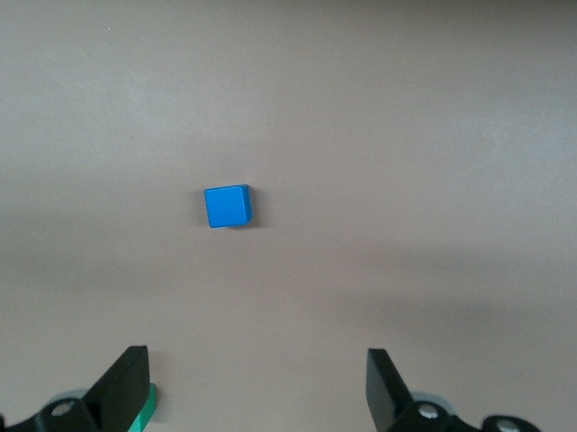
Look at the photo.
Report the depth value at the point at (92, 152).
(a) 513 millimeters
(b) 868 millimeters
a

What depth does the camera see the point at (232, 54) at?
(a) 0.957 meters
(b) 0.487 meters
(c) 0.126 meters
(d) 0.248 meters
b

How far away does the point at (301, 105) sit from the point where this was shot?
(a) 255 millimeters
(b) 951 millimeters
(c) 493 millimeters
c

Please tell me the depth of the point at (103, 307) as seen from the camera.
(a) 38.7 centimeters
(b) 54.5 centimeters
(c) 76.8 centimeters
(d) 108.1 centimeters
b

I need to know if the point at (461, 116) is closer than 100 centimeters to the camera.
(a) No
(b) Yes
b

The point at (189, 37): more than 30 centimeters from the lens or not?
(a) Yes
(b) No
a

